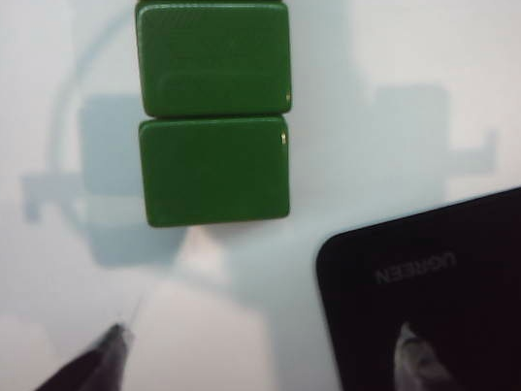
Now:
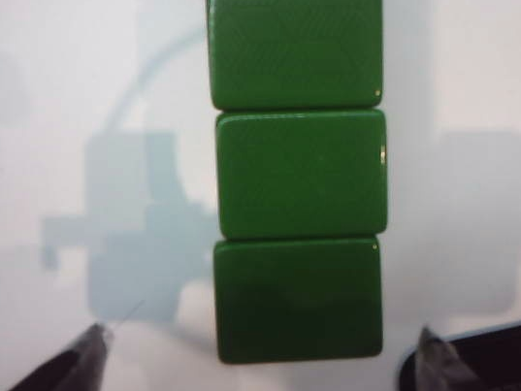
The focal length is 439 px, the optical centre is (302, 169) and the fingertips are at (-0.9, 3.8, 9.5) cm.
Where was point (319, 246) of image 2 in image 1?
[232, 123]
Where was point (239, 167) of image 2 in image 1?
[158, 50]
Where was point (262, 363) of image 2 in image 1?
[186, 224]
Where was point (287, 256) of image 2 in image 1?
[204, 132]
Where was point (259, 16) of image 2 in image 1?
out of view
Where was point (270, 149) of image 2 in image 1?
[186, 35]
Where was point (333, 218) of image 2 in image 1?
[244, 99]
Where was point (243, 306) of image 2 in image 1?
[166, 174]
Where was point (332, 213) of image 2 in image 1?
[243, 94]
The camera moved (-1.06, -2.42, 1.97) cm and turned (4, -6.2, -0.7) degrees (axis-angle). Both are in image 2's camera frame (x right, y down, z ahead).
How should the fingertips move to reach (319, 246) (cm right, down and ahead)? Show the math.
Same point in image 1: (232, 123)
Lens distortion: small
Corrected for the turn = (232, 123) rotated by (-4, 6.2, 0.7) degrees = (281, 154)
Parallax in y = 154 - 246 = -92 px
Pixels from centre = 154 - 169 = -15 px
Depth = (focal length · move down - pixels from centre · move ahead) / parallax = (439 · (-2.42) - (-15) · 1.97) / (-92) = (-1062.38 - (-29.55)) / (-92) = -1032.83 / (-92) = 11.2 cm
Right of the camera = (x - centre x) · depth / focal length = (319 - 302) · 11.2 / 439 = 0.4 cm
Down from the camera = (y - centre y) · depth / focal length = (246 - 169) · 11.2 / 439 = 2.0 cm
Offset = (right, down, depth) - fingertips = (0.4, 2.0, 11.2) - (-0.9, 3.8, 9.5) = (1.3, -1.8, 1.7) cm
Is that point where the fingertips would close? no
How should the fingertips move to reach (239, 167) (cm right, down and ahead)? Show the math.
Same point in image 1: (158, 50)
Lens distortion: small
Corrected for the turn = (158, 50) rotated by (-4, 6.2, 0.7) degrees = (212, 84)
Parallax in y = 84 - 167 = -83 px
Pixels from centre = 84 - 169 = -85 px
Depth = (focal length · move down - pixels from centre · move ahead) / parallax = (439 · (-2.42) - (-85) · 1.97) / (-83) = (-1062.38 - (-167.45)) / (-83) = -894.93 / (-83) = 10.8 cm
Right of the camera = (x - centre x) · depth / focal length = (239 - 302) · 10.8 / 439 = -1.5 cm
Down from the camera = (y - centre y) · depth / focal length = (167 - 169) · 10.8 / 439 = 0.0 cm
Offset = (right, down, depth) - fingertips = (-1.5, 0.0, 10.8) - (-0.9, 3.8, 9.5) = (-0.6, -3.8, 1.3) cm
Is that point where the fingertips would close? no
